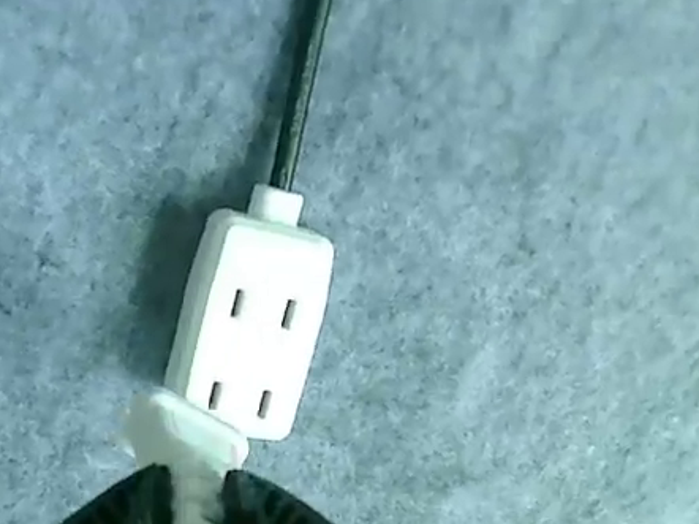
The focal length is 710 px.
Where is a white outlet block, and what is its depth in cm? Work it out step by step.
Position in the image: (252, 323)
Edge pixels: (186, 291), (320, 328)
Span in pixels = sqrt((320 - 186)^2 + (328 - 291)^2) = 139 px
Physical span ≈ 3.2 cm
Distance = focal length * physical span / span in pixels = 710 * 3.2 / 139 = 16.3 cm
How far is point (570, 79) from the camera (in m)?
0.17
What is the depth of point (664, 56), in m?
0.17
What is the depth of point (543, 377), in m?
0.20
